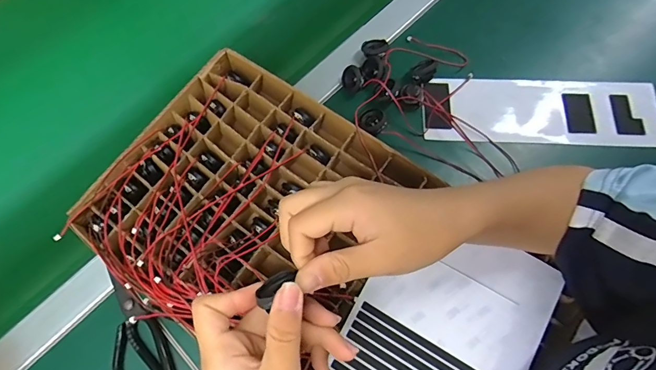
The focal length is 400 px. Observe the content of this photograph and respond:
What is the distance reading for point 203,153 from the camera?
419 millimetres

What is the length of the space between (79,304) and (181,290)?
159 millimetres

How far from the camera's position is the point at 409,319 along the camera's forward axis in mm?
360

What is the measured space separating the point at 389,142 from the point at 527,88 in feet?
0.61

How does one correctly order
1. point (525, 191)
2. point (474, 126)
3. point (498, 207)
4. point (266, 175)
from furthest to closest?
point (474, 126) → point (266, 175) → point (525, 191) → point (498, 207)

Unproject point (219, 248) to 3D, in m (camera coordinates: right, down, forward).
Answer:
(-0.103, 0.060, 0.379)

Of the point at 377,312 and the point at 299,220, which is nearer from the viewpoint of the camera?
the point at 299,220

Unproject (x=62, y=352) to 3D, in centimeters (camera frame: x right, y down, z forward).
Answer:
(-27.2, 17.1, 40.4)

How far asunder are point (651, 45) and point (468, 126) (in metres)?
0.37

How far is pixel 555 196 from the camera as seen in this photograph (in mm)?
336

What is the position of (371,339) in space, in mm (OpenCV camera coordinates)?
(37, 132, 352)

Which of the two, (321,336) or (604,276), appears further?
(604,276)

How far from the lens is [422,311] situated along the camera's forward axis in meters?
0.36

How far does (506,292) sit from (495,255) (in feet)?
0.11

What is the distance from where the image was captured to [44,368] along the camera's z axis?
39.5 centimetres

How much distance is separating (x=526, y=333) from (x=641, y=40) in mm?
492

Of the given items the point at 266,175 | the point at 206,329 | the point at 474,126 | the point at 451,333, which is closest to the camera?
the point at 206,329

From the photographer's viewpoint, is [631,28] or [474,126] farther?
[631,28]

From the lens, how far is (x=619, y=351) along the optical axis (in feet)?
0.91

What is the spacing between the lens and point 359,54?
1.604 feet

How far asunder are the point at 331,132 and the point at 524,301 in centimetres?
24.9

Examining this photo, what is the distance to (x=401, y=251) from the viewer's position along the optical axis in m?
0.24

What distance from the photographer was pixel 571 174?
0.36 meters
